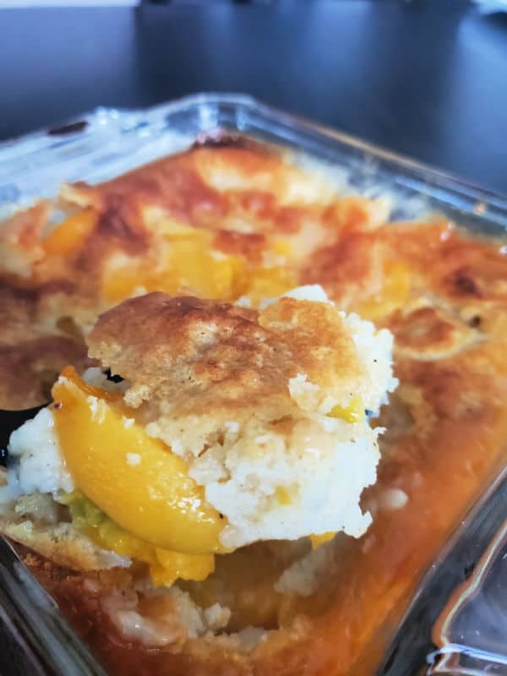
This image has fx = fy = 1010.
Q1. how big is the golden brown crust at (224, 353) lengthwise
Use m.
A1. about 0.063 m

